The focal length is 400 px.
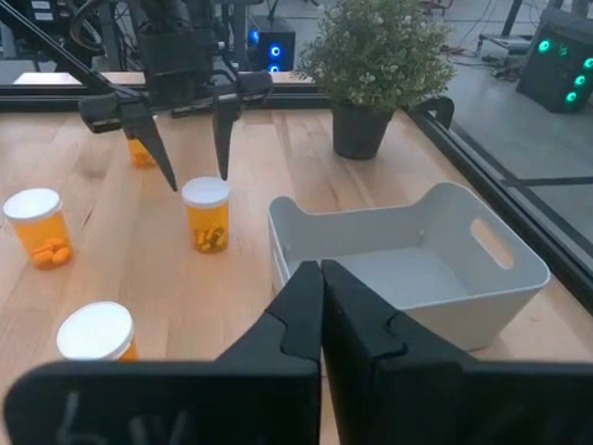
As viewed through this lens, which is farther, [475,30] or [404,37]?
[475,30]

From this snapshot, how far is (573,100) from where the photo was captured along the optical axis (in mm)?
3586

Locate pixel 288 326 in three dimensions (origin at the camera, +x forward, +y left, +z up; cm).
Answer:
(7.0, 0.1, -1.8)

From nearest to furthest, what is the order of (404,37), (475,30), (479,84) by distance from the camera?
(404,37) < (479,84) < (475,30)

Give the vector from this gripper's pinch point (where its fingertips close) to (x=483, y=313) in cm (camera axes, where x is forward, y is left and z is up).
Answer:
(19.2, -13.4, -4.9)

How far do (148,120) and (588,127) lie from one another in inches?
154.73

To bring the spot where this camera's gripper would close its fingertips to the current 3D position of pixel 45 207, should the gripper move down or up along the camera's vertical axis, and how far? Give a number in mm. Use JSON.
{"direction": "up", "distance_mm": 32}

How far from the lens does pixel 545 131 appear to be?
3204 mm

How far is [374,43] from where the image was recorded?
445mm

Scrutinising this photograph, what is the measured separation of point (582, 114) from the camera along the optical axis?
11.697 ft

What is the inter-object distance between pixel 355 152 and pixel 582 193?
8.355 ft

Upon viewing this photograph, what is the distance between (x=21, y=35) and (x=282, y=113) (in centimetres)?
40.6

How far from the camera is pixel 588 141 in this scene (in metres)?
3.12

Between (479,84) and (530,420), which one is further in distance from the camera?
(479,84)

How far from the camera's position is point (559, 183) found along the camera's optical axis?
2.58 meters

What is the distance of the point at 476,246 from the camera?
1.232 feet

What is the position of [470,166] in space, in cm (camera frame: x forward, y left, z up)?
(55.0, -23.3, 7.6)

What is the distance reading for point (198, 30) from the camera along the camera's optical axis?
1.102ft

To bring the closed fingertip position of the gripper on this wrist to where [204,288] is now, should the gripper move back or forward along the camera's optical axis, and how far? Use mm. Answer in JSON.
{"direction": "forward", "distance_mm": 254}

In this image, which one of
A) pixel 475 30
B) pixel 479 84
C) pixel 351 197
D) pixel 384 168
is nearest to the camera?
pixel 351 197

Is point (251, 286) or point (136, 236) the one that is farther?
point (136, 236)

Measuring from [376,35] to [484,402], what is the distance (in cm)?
47.0

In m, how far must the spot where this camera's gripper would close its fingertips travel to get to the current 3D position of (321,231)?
0.28

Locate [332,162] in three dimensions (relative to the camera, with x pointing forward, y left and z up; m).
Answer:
(0.565, -0.050, 0.084)

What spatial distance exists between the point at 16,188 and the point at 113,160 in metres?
0.12

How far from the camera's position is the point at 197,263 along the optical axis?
1.273 feet

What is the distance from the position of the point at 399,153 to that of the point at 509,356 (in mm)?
342
